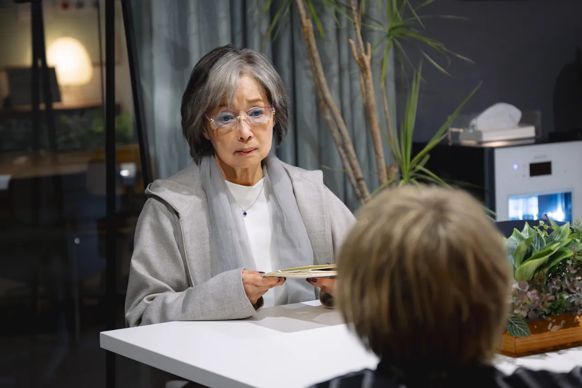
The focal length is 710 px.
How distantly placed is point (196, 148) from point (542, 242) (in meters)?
1.14

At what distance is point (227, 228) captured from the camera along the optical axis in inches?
79.3

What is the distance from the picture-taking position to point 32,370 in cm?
282

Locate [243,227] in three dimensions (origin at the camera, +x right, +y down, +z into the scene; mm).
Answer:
(-140, 99, 2111)

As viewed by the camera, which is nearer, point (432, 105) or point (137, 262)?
point (137, 262)

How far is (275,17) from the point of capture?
3.09 m

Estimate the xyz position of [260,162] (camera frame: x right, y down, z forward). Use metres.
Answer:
(-0.10, -0.10, 2.25)

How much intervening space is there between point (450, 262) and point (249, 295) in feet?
3.51

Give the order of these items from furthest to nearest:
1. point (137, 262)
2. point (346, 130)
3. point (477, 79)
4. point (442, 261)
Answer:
1. point (477, 79)
2. point (346, 130)
3. point (137, 262)
4. point (442, 261)

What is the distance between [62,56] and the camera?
9.29 ft

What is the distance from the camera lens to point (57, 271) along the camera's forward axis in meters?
2.83

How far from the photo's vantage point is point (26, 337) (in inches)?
110

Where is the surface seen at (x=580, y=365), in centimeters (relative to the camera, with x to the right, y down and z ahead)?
(55, 32, 135)

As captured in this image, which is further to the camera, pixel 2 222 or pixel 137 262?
pixel 2 222

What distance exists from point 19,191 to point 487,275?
7.66 ft

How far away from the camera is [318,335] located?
62.7 inches

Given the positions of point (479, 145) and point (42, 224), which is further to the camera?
point (479, 145)

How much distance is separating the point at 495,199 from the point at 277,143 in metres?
1.36

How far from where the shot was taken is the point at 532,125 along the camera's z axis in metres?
3.74

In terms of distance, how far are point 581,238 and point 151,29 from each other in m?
2.10

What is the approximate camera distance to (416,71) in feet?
12.4

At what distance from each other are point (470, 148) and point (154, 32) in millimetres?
1558

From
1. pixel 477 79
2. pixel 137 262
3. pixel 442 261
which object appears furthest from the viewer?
pixel 477 79
